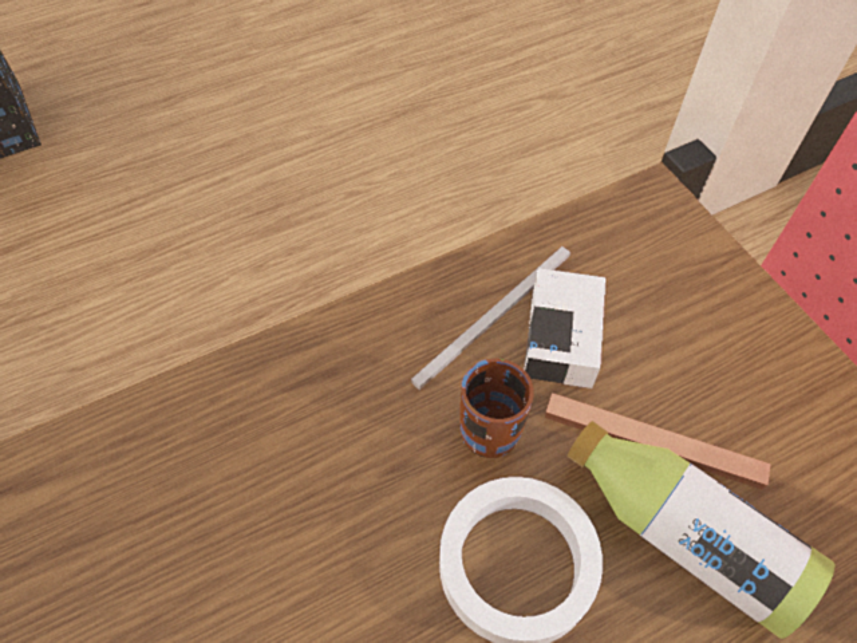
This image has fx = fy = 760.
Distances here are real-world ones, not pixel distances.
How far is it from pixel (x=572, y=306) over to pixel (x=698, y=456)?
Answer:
139 millimetres
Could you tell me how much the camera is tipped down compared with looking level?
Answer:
57°
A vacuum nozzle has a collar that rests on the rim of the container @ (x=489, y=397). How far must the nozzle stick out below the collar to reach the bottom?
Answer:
62 millimetres
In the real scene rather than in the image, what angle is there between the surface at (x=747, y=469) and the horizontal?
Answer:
1°
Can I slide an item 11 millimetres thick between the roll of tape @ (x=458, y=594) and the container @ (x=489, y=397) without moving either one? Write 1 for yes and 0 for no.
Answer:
1
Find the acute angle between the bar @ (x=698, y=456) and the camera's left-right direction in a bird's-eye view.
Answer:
20°
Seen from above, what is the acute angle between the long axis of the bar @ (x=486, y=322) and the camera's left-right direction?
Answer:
45°
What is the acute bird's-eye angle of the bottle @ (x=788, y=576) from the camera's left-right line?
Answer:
40°
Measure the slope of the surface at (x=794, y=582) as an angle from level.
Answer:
17°
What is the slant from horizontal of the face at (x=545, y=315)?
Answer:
0°
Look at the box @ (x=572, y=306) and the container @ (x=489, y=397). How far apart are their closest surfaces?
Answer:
28 millimetres
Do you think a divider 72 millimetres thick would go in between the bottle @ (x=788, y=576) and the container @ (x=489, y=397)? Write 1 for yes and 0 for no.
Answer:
0
